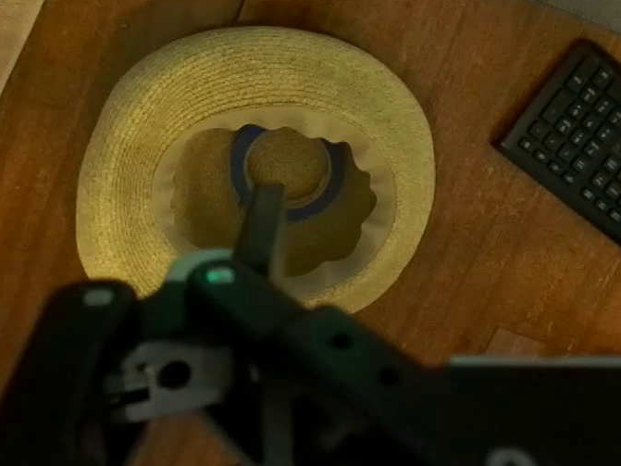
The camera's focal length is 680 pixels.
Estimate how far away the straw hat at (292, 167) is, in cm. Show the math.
True size ~ 30.1 cm
Opposite edges: (86, 152), (433, 178)
Apparent size = sqrt((433 - 86)**2 + (178 - 152)**2) = 348 px
Distance = focal length * true size / apparent size = 680 * 30.1 / 348 = 58.8 cm
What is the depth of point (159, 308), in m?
0.11
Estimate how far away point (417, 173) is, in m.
0.60
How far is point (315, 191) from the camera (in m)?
0.66
